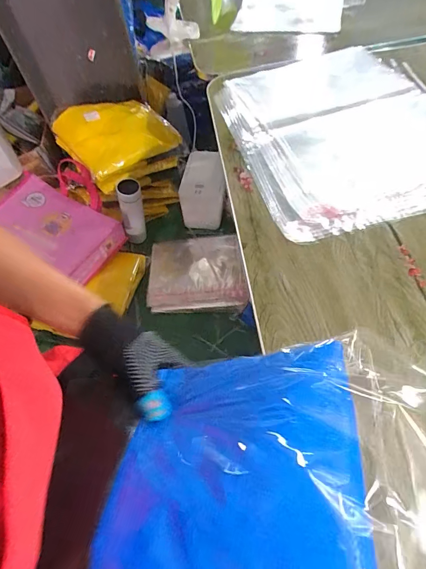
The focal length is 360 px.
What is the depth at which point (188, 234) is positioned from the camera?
1.145 metres

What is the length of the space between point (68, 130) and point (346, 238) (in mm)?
770

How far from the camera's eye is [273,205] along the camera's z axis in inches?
21.99

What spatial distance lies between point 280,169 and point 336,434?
444 millimetres

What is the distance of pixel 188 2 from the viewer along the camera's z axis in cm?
91.4

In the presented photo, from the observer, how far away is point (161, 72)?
3.653 ft

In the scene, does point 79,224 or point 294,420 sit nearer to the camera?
point 294,420

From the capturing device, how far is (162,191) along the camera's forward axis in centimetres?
111.5

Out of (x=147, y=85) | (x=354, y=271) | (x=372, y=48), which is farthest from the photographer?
(x=147, y=85)

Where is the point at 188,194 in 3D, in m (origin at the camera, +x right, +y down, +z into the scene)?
(-0.072, -0.269, 1.083)

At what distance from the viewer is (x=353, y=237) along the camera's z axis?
1.696 ft

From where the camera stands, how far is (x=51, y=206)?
3.317 feet

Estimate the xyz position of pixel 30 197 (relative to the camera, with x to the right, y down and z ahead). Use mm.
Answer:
(-505, -241, 1000)

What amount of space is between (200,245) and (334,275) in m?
0.652

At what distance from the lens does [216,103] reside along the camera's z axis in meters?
0.710

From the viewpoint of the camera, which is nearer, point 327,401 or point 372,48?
point 327,401

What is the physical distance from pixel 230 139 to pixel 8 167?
64.2 centimetres

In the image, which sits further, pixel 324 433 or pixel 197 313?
pixel 197 313

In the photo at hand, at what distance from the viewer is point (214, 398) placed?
1.016ft

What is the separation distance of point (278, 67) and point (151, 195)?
1.678 ft

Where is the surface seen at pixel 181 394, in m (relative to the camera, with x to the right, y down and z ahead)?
(-0.029, 0.100, 0.330)

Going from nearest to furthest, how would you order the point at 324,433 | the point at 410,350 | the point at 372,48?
the point at 324,433 < the point at 410,350 < the point at 372,48

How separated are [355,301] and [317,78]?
563 millimetres
